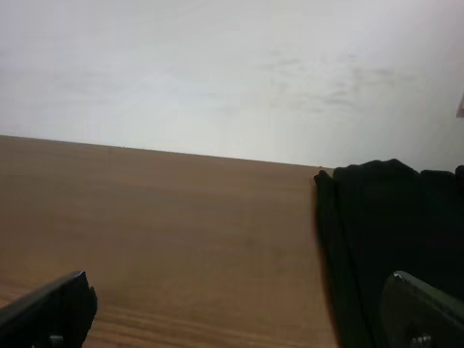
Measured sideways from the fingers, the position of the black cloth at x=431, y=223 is 269 mm right.
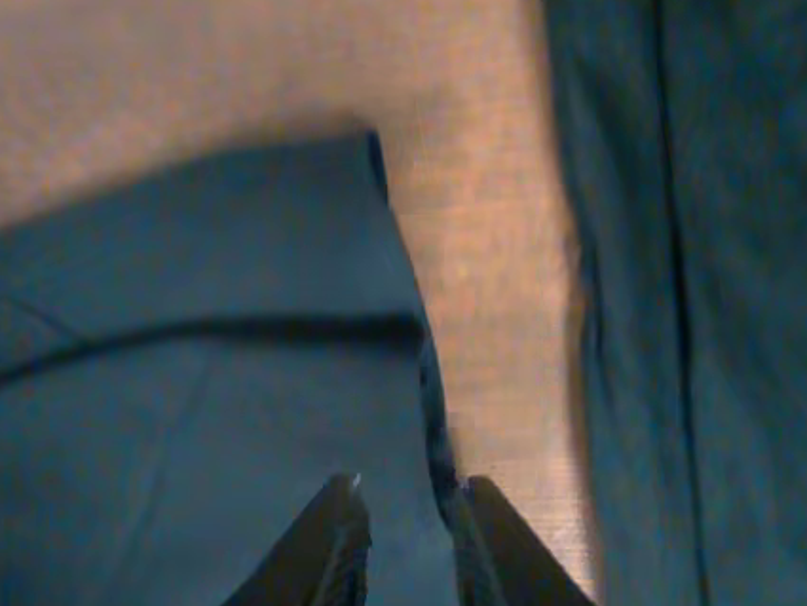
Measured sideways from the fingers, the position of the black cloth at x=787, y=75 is 104 mm right.
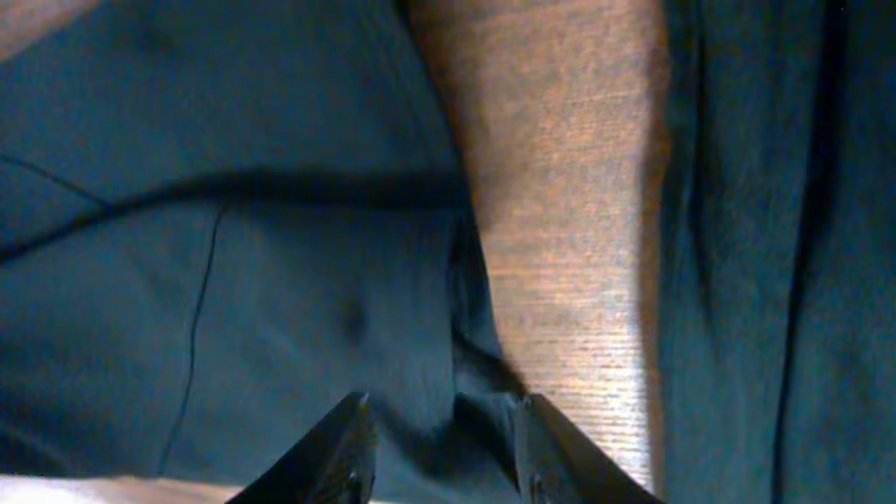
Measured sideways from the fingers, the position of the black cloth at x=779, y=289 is 80 mm right.
